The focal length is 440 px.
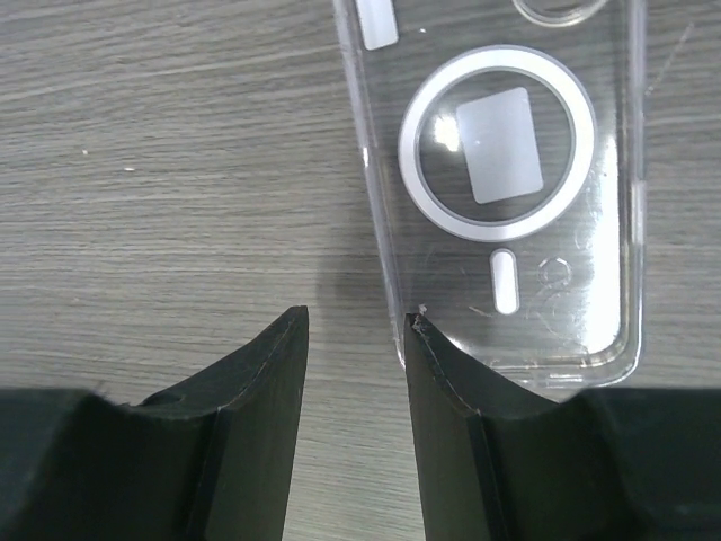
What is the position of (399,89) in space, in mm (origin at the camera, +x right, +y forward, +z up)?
(11, 134, 55)

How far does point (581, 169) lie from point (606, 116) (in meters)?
0.015

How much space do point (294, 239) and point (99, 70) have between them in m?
0.096

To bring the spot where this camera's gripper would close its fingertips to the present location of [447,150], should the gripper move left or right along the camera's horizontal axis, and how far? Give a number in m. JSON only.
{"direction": "right", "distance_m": 0.029}

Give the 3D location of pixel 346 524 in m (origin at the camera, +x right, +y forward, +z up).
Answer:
(-0.007, 0.199, -0.116)

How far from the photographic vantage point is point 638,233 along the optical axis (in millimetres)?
128

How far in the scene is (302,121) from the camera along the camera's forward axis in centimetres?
14.6

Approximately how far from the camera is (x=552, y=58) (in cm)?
12.0

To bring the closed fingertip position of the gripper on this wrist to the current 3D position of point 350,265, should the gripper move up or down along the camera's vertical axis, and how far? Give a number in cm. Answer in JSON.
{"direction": "up", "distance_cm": 2.0}

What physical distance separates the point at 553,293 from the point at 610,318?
0.061 feet

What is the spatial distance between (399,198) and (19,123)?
6.36 inches

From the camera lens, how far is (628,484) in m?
0.031

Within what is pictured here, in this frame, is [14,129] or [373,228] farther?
[14,129]

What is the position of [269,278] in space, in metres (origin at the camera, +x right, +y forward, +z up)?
(-0.035, 0.169, -0.003)

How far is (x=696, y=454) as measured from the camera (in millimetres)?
31

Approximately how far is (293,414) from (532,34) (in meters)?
0.123

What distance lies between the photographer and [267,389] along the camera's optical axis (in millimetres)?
89

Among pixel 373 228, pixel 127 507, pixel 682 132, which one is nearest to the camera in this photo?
pixel 127 507

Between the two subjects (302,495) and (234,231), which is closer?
(234,231)

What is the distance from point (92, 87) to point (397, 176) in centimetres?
12.1

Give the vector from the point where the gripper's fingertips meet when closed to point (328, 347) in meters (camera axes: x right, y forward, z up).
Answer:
(-0.010, 0.022, -0.012)

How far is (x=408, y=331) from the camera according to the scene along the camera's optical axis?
0.434 ft

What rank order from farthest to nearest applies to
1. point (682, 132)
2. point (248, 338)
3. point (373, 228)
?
point (248, 338) → point (373, 228) → point (682, 132)

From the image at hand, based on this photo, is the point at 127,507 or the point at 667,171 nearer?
the point at 127,507

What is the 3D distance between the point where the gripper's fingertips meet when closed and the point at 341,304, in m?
0.016

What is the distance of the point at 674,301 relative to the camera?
5.16 inches

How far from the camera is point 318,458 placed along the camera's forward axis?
0.191 m
